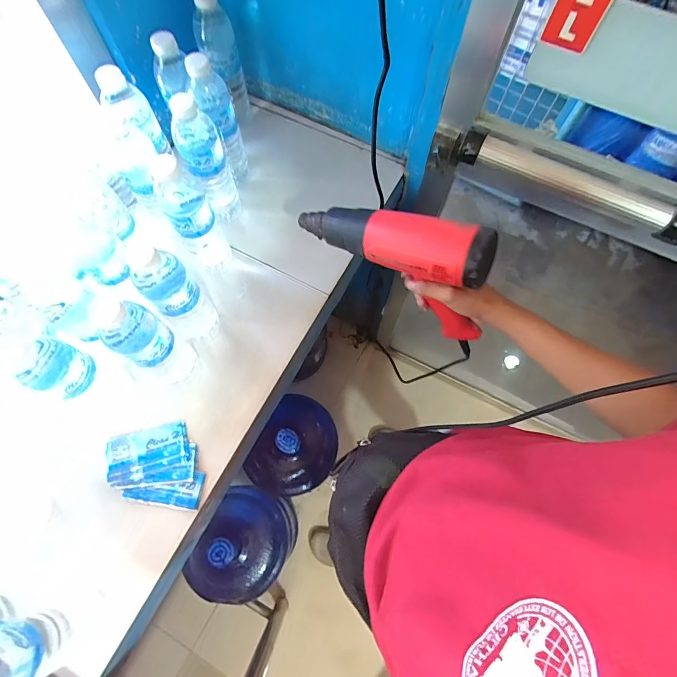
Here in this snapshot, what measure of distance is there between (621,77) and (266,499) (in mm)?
1014

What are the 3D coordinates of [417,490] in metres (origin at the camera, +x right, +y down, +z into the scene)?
(0.083, 0.159, 0.410)

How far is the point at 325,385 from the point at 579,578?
1.329 m

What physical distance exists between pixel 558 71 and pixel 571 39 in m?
0.028

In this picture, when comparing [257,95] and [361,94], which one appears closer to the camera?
[361,94]

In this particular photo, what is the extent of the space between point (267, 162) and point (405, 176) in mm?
250

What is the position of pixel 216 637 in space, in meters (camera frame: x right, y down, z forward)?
(-0.355, 0.869, 1.142)

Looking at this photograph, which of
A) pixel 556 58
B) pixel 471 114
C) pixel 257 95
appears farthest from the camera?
pixel 471 114

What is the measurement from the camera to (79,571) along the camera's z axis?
0.492m

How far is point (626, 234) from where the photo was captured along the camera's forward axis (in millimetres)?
558

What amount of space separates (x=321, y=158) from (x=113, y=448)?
583 millimetres

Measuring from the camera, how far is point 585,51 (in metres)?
0.409

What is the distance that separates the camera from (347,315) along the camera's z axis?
142.0 cm

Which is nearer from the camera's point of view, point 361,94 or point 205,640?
point 361,94

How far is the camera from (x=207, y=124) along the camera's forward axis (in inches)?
20.23

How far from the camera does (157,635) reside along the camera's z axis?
44.01 inches

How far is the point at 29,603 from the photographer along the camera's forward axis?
1.550 ft

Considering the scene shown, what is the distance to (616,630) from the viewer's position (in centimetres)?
17.2

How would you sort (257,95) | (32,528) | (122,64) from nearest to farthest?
(32,528)
(122,64)
(257,95)

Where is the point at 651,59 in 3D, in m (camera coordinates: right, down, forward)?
(0.307, -0.273, 0.384)

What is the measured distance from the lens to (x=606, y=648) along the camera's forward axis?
6.69 inches

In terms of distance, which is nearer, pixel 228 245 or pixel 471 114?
pixel 228 245

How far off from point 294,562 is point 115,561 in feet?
2.870
